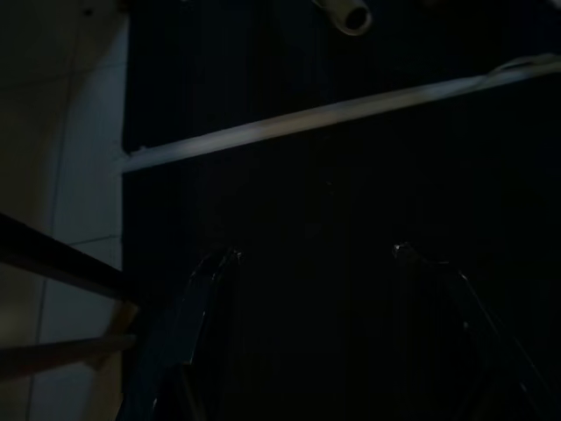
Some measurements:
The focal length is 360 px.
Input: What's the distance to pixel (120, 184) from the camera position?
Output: 35.9 in.
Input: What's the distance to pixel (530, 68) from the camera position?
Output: 36.2 in.
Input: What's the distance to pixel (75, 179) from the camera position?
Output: 36.9 in.
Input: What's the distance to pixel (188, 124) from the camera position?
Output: 37.9 in.
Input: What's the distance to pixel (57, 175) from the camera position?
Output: 37.4 in.
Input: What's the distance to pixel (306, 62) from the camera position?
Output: 39.5 in.
